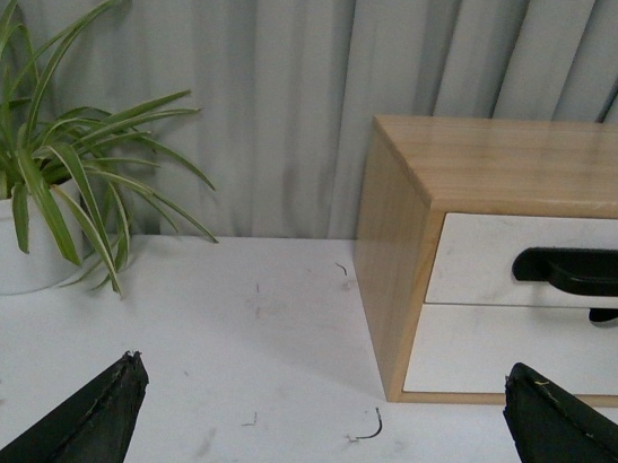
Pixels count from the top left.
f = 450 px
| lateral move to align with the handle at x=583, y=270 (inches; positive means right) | 8 |
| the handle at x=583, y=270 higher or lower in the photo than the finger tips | higher |
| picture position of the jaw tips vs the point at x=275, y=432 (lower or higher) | higher |
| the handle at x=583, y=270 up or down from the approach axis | down |
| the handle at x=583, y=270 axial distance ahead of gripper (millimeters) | 202 |
